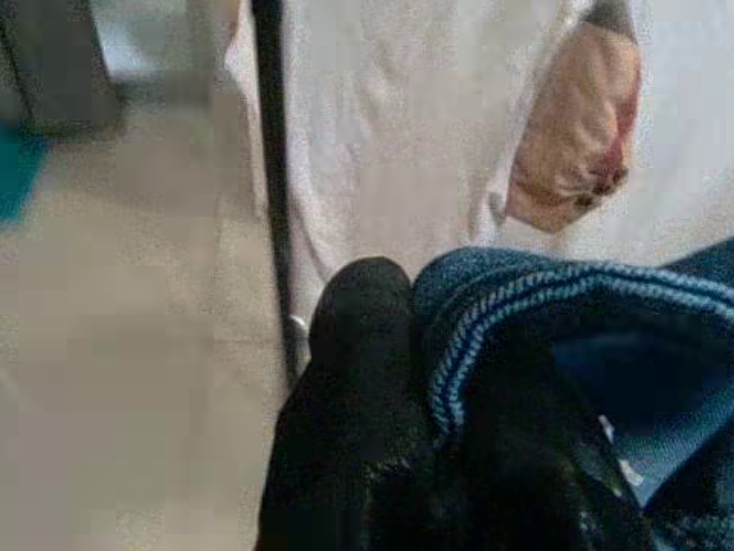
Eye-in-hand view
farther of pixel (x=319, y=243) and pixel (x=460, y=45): pixel (x=319, y=243)
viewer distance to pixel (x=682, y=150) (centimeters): 57.3
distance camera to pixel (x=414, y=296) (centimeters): 8.2
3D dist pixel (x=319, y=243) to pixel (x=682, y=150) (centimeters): 36.3
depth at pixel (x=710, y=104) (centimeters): 53.4
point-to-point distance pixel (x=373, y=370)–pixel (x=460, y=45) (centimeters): 40.0
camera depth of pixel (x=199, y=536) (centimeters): 86.9
